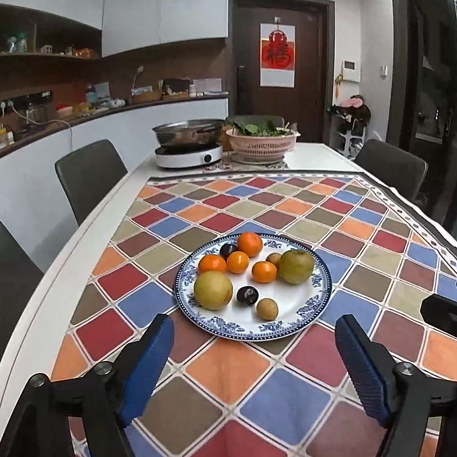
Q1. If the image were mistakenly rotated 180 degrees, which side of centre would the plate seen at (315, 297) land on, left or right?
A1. left

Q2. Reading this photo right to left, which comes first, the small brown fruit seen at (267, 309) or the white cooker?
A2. the small brown fruit

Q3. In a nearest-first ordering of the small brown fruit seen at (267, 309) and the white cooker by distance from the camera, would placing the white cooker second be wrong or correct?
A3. correct

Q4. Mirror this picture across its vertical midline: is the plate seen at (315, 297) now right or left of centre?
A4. left

